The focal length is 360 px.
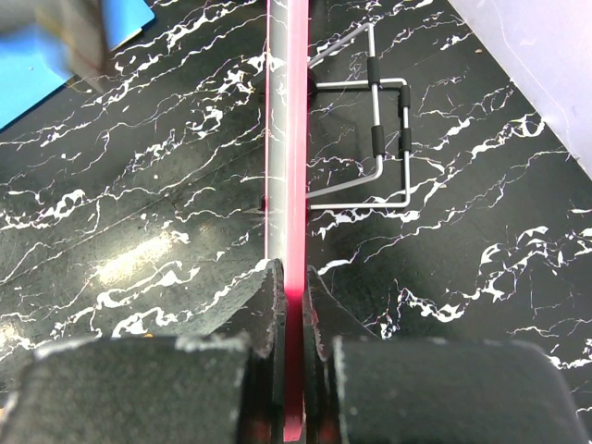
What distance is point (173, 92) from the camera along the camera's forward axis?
17.54 inches

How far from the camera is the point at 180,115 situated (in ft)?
1.437

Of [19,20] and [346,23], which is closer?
[19,20]

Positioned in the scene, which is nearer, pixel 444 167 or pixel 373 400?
pixel 373 400

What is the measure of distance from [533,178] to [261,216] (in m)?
0.295

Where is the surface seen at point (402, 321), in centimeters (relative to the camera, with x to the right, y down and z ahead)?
(10.4, 9.7, 36.6)

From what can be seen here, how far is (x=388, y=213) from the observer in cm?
39.0

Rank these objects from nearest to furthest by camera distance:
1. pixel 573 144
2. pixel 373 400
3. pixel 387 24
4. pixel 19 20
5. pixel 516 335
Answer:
pixel 373 400 < pixel 19 20 < pixel 516 335 < pixel 573 144 < pixel 387 24

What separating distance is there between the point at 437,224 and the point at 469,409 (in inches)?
14.68

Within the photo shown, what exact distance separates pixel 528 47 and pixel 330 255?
297 mm

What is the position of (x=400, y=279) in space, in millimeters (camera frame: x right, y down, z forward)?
(104, 56, 375)

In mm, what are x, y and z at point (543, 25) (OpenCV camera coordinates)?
(234, -192, 344)

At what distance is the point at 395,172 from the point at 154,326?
12.25 inches

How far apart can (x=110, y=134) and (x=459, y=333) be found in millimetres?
457

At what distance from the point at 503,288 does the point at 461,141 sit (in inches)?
6.42

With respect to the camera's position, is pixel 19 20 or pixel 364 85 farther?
pixel 364 85

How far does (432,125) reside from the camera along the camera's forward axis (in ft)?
1.331

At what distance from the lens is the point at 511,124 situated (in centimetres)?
39.7

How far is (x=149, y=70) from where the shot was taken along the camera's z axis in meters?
0.456

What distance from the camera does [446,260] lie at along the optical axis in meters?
0.374

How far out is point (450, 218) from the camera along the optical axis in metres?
0.382

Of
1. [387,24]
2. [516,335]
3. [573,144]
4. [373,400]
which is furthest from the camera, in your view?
[387,24]

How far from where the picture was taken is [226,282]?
1.283ft
